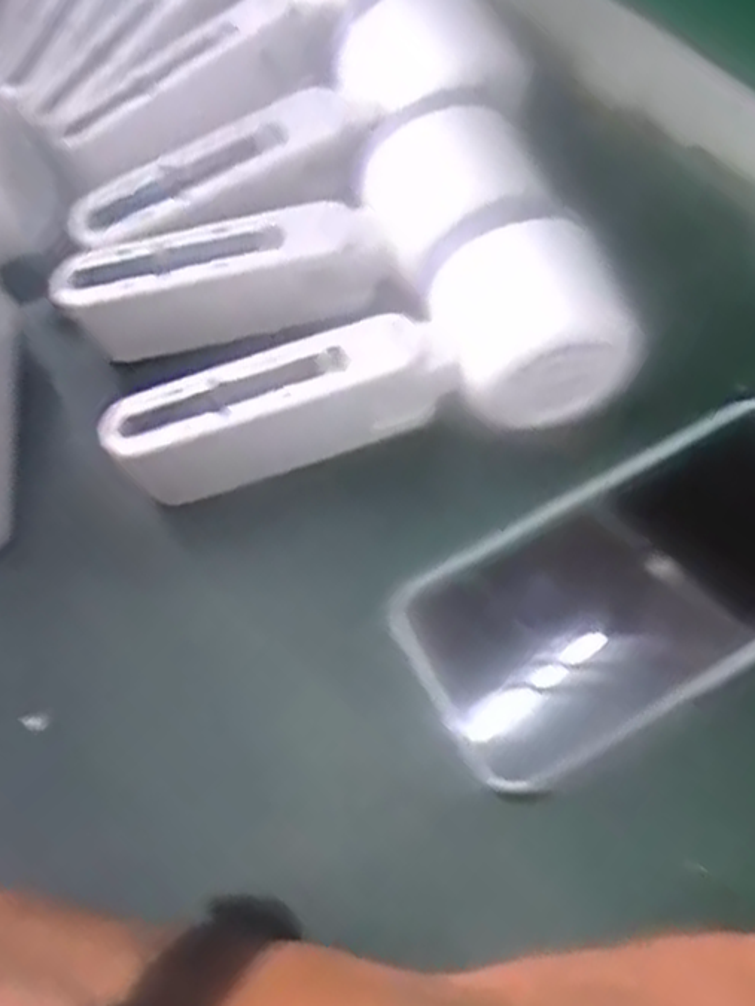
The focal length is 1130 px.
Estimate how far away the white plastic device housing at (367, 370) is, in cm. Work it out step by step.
Edges: (149, 494), (612, 284)
Physical span ≈ 15.9 cm
Apparent span = √((612 - 149)² + (494 - 284)²) = 508 px
Distance from the camera = focal length · physical span / apparent span = 1130 · 15.9 / 508 = 35.4 cm
